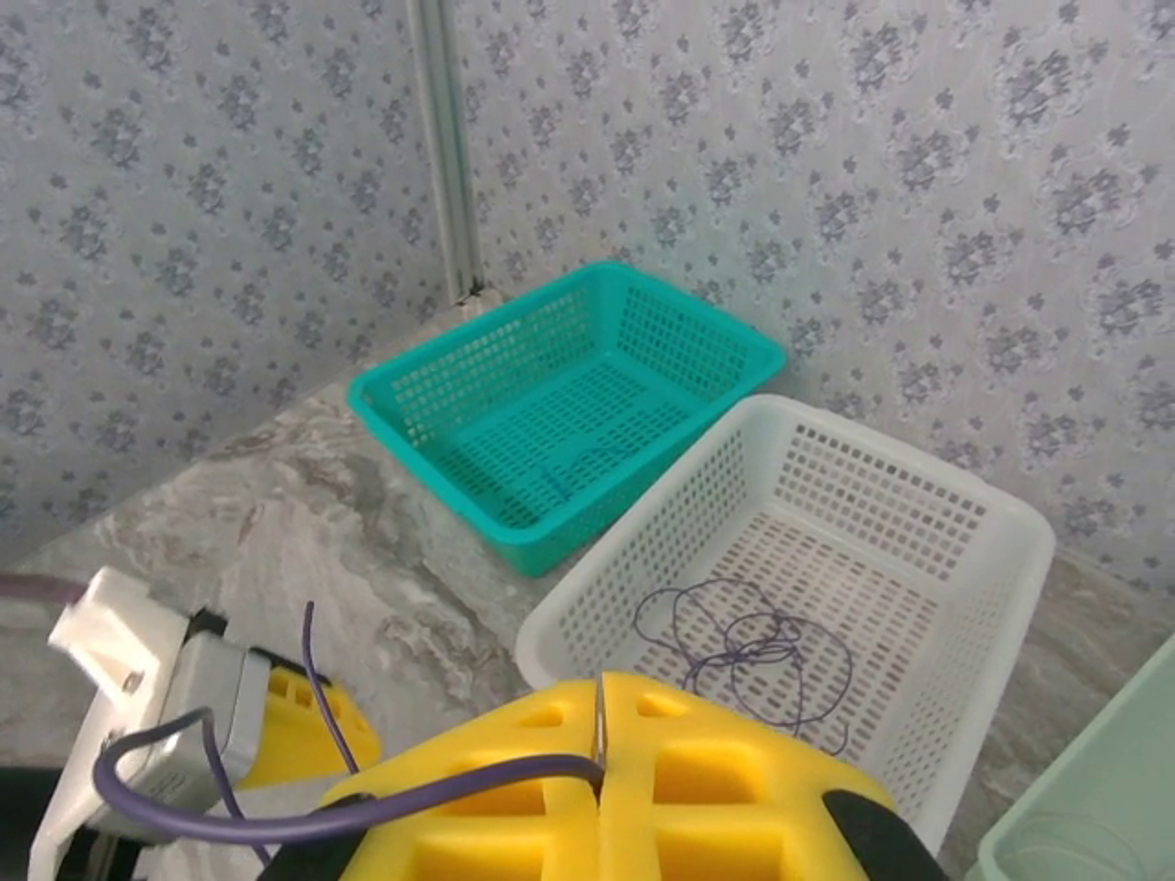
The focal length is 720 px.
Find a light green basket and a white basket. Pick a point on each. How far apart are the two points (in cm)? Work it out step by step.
Light green basket: pixel (1095, 821), depth: about 47.5 cm
White basket: pixel (878, 542), depth: about 62.5 cm
Offset across the image: about 18.7 cm
Depth offset = 62.5 - 47.5 = 15.0 cm
Distance = sqrt(offset across the image^2 + depth offset^2) = sqrt(18.7^2 + 15.0^2) = 24.0 cm
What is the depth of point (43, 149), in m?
0.572
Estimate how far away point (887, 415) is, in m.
0.708
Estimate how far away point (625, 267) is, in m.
0.796
